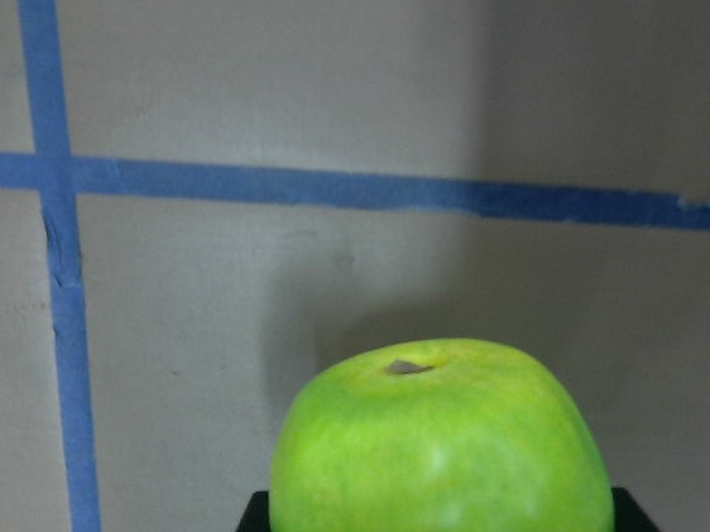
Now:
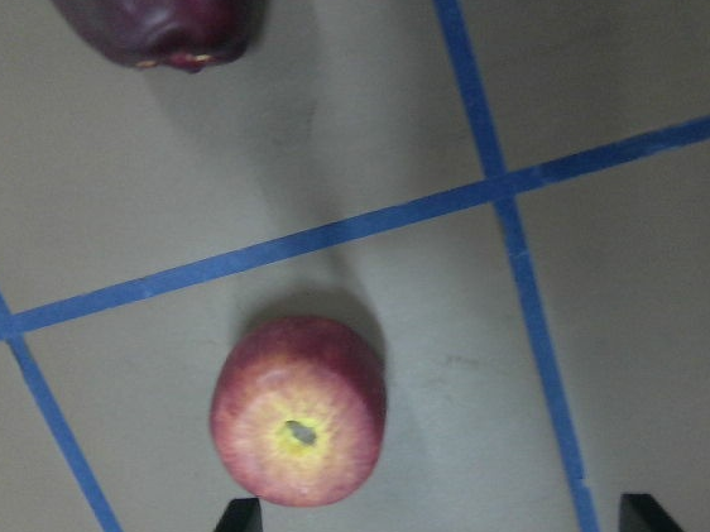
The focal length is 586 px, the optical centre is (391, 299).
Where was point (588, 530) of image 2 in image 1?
out of view
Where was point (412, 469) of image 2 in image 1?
out of view
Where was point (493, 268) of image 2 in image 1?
[19, 290]
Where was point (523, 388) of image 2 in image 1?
[42, 474]
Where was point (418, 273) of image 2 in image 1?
out of view
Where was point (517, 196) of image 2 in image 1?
[70, 196]
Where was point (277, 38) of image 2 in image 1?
out of view
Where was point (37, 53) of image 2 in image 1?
out of view
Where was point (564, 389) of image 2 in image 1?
[101, 494]
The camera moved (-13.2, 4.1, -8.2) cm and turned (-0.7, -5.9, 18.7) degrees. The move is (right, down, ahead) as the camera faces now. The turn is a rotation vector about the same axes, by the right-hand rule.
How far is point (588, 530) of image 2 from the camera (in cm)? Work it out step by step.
Match in image 1: out of view, so can't triangulate
Estimated depth ≈ 30.2 cm
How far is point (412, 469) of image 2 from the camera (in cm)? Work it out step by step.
Match in image 1: out of view, so can't triangulate
Estimated depth ≈ 29.1 cm
